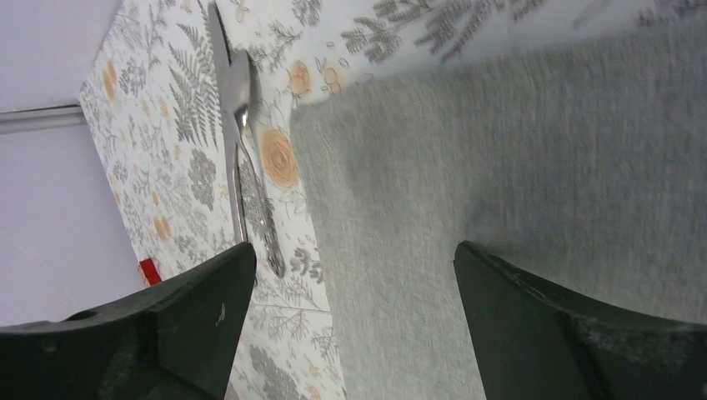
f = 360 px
How long would a straight line from the surface at (440, 226) to the surface at (288, 41) be, in inches? Digits only. Answer: 5.0
Looking from the camera, how much further away is the surface at (440, 226) than the surface at (549, 226), in inches? Digits only. Answer: 1.3
How much distance separates the camera from the surface at (142, 254), in inches? Digits only. Answer: 25.5
Can you tell how far the surface at (478, 174) is from the camera, in inches? Digits only. Answer: 5.5
What distance separates the surface at (253, 71) from the camera, in inches? Digits only. Answer: 8.9
